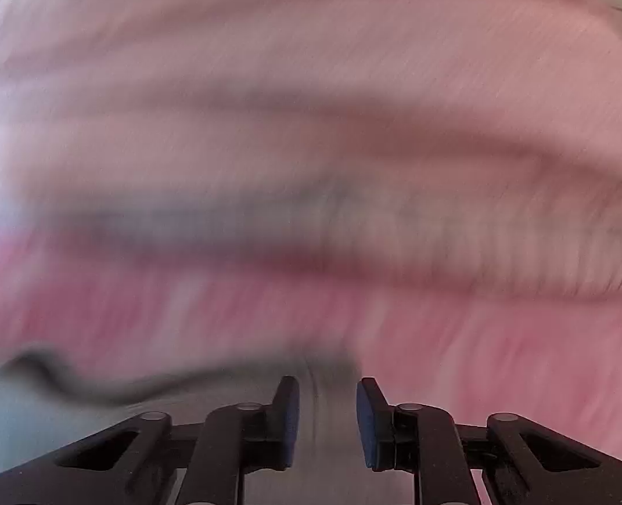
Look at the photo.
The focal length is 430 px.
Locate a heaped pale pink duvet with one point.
[299, 75]
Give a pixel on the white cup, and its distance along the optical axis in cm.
no white cup visible
